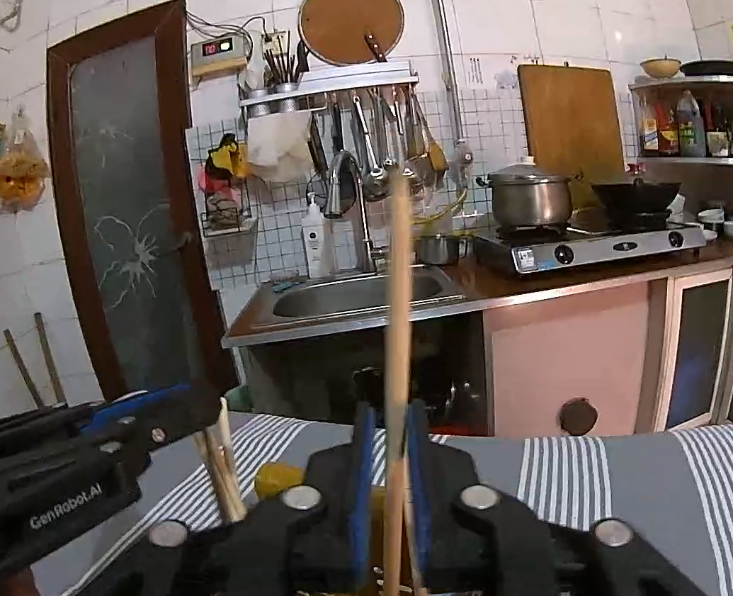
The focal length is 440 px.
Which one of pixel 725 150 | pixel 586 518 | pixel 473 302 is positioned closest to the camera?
pixel 586 518

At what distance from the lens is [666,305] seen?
103.6 centimetres

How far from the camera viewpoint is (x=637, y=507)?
0.300 metres

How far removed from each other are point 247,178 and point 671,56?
1.903 metres

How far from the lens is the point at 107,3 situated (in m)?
1.198

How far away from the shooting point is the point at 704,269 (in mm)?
1016

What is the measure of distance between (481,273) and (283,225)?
2.274 ft

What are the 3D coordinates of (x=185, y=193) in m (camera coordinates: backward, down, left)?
(-1.431, -0.369, 0.649)

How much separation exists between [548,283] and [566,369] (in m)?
0.273

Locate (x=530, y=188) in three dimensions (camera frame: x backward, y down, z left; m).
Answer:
(-1.114, -0.301, -0.447)

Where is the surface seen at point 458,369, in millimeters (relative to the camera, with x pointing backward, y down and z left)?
(-1232, 207, -266)

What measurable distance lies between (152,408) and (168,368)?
1645 mm

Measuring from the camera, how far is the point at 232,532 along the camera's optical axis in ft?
0.238

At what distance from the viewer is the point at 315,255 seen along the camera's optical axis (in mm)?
1440

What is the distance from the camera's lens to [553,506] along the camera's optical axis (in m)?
0.334

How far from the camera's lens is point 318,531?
0.074 m

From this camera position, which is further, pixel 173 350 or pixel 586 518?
pixel 173 350

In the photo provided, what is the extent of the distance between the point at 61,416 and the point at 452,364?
1.093 meters

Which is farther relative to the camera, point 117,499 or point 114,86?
point 114,86

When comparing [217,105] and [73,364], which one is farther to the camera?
[73,364]

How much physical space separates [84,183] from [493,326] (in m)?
1.542

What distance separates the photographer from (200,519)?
379 millimetres

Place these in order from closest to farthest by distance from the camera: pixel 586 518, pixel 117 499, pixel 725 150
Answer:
pixel 117 499 → pixel 586 518 → pixel 725 150
